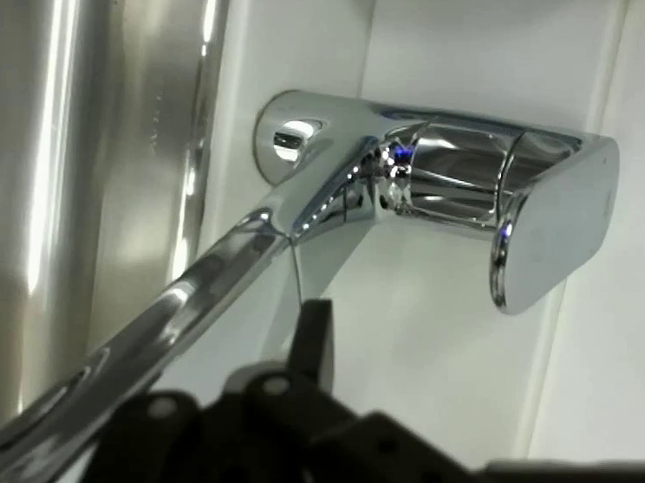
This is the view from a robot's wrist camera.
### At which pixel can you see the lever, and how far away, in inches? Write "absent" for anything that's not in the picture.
(557,228), 8.2 inches

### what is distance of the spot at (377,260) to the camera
15.3 inches

